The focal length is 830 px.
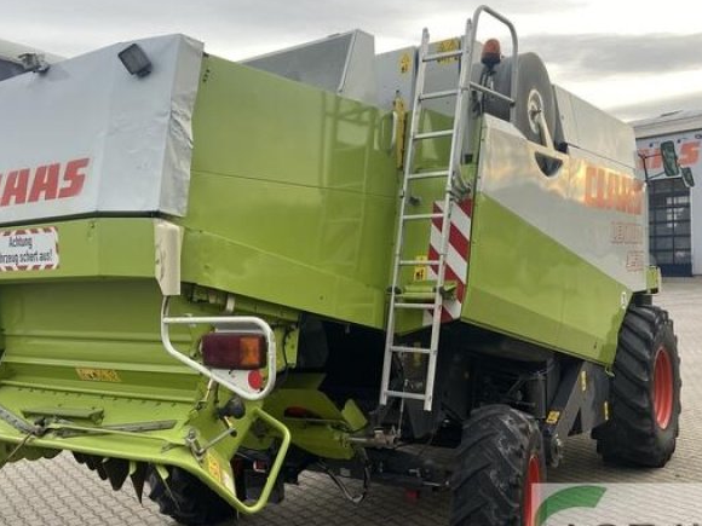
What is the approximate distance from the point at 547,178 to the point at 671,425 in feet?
9.17

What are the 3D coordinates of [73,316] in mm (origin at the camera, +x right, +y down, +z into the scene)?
(-1306, 250, 3856)

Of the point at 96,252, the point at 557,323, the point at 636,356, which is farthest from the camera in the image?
the point at 636,356

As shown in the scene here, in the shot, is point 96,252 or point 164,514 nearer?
point 96,252

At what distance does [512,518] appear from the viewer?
3772mm

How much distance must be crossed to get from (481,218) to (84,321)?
1949 millimetres

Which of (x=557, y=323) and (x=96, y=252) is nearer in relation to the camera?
(x=96, y=252)

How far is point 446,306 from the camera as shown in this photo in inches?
157

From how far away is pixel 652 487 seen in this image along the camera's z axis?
228 inches

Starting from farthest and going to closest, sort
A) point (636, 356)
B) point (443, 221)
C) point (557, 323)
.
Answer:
1. point (636, 356)
2. point (557, 323)
3. point (443, 221)

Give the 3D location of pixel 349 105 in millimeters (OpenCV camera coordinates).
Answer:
(-9, -746, 3953)

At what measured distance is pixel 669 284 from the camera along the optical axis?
31.9 meters

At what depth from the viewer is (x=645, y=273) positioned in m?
6.45

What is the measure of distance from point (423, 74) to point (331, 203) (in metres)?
0.88

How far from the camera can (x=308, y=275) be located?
3.71 metres

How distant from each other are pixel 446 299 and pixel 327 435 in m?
1.01

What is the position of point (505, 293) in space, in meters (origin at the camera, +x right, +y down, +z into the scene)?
(0.79, 0.16, 4.28)

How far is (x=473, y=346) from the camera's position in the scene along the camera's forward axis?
4.46 meters

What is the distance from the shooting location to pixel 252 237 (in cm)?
352

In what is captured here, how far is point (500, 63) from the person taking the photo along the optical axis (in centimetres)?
450

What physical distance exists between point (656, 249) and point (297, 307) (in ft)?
113

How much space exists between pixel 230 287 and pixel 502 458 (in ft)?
5.01

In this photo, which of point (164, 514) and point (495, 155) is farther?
point (164, 514)
